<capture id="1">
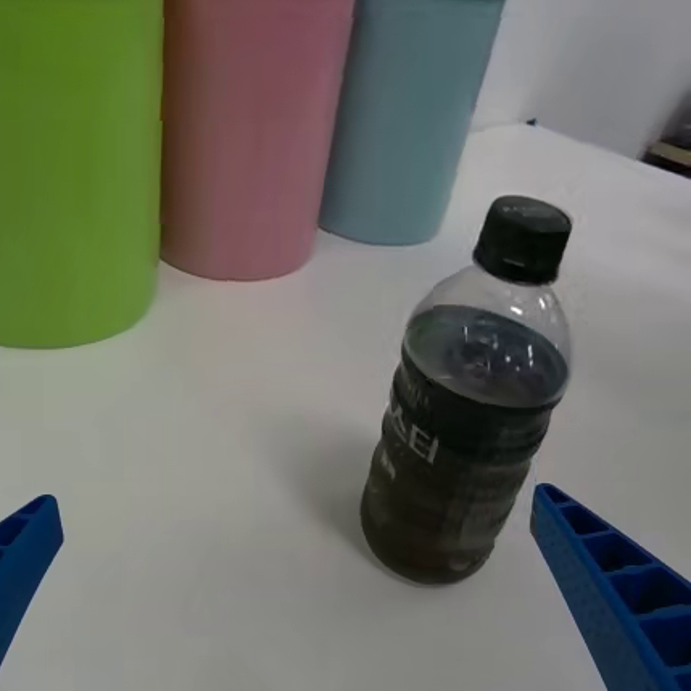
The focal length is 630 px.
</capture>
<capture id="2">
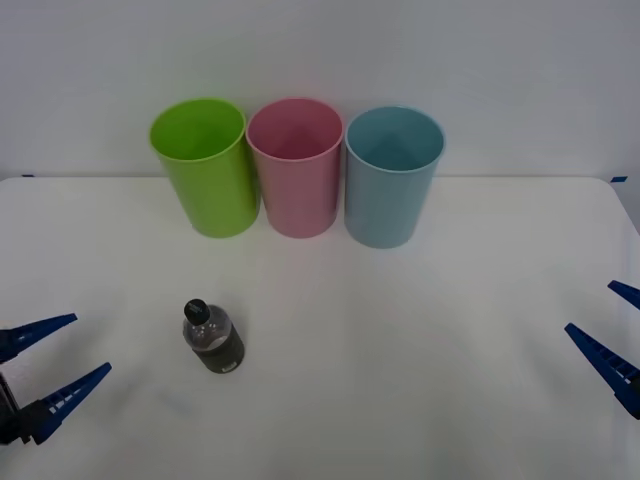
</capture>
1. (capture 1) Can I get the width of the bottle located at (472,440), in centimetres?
Approximately 6.4cm.
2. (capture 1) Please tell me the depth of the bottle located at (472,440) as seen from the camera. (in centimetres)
Approximately 24.9cm.
